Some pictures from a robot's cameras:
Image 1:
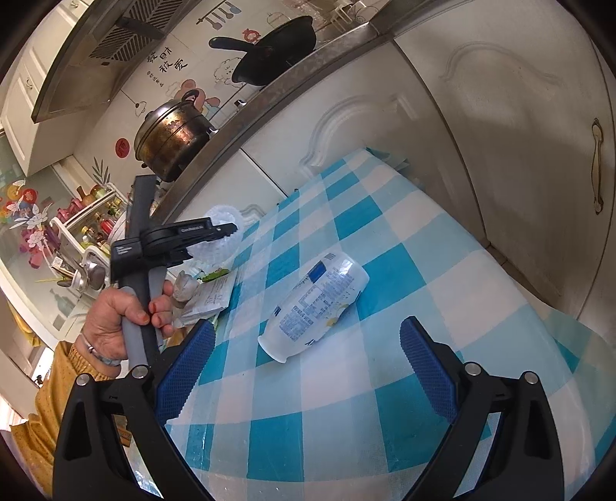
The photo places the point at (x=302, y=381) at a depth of 0.164 meters.
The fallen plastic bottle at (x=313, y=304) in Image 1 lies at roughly 0.164 meters from the camera.
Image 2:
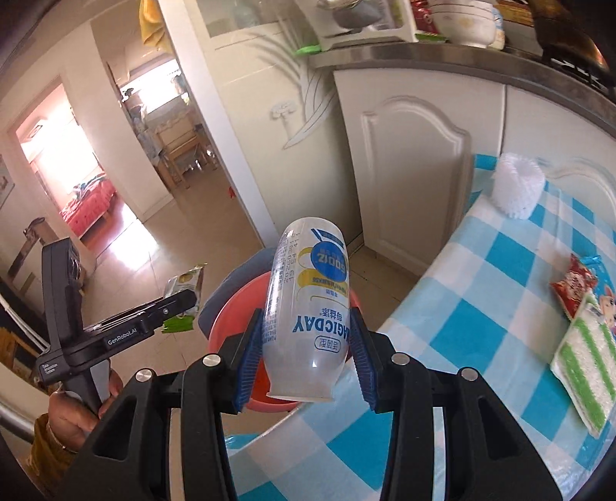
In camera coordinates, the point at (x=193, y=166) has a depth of 2.385 meters.
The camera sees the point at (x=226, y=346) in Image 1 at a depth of 0.265 meters.
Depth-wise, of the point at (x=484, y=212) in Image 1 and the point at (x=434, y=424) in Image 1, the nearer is the point at (x=434, y=424) in Image 1.
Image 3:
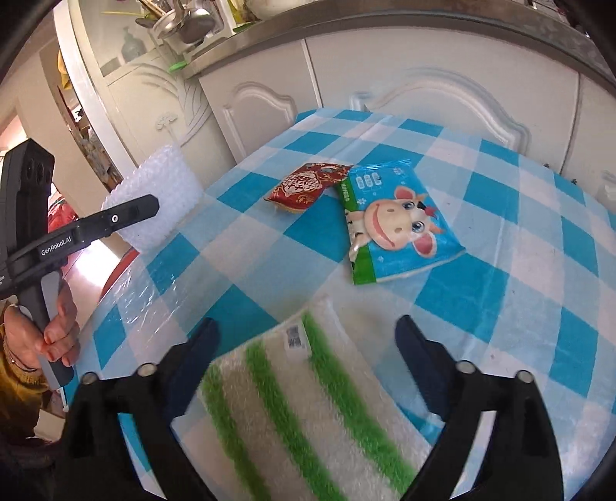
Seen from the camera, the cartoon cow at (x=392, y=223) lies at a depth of 0.153 meters.
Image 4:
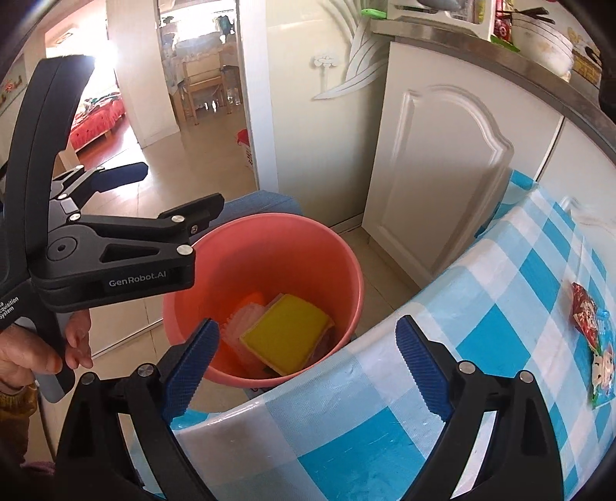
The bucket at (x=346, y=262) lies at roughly 0.269 meters from the camera.
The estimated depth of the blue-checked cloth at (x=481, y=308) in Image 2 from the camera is 0.167 meters.
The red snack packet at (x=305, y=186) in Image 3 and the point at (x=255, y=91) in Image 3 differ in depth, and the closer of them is the red snack packet at (x=305, y=186) in Image 3.
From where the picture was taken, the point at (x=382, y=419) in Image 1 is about 0.107 meters away.
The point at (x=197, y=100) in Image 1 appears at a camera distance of 0.774 meters.
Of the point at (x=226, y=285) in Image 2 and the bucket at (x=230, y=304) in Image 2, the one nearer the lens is the bucket at (x=230, y=304) in Image 2.
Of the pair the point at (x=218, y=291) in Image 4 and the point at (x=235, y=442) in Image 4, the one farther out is the point at (x=218, y=291) in Image 4.
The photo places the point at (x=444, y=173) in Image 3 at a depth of 0.196 meters.
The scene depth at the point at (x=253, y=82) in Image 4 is 0.364 meters.
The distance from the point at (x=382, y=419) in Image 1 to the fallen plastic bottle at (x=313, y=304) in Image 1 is 0.091 meters.
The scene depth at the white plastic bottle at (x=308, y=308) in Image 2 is 0.100 meters.
